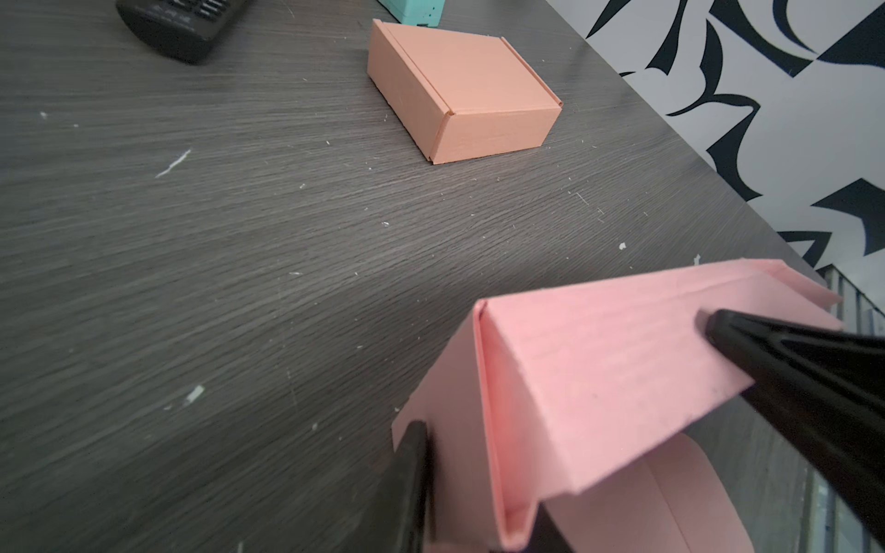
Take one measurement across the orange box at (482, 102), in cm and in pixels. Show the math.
Actual size ~ 16.8 cm
Opposite edges: (377, 87), (559, 114)
Size in pixels = sqrt((559 - 377)**2 + (114 - 87)**2) = 184 px
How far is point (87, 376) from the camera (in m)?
0.113
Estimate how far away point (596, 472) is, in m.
0.054
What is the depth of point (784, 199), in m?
0.513
